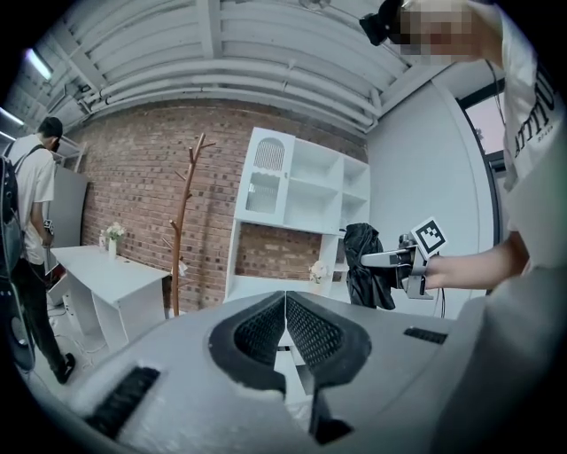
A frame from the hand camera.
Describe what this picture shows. A wide-angle view past a dark gripper shows a room with a brick wall, white furniture and a wooden coat stand, with one person at the left and another at the right wearing a hand-held device with a square marker and a black bag-like item next to it.
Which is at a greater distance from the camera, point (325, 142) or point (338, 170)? Point (325, 142).
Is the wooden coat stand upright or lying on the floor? Upright
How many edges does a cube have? Twelve edges
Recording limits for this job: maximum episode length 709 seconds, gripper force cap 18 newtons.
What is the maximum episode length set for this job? The maximum episode length is 709 seconds.
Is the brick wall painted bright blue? No, the bricks are a reddish-brown colour.
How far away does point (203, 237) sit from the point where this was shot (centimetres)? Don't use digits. One hundred centimetres.
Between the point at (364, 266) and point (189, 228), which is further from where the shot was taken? Point (189, 228).
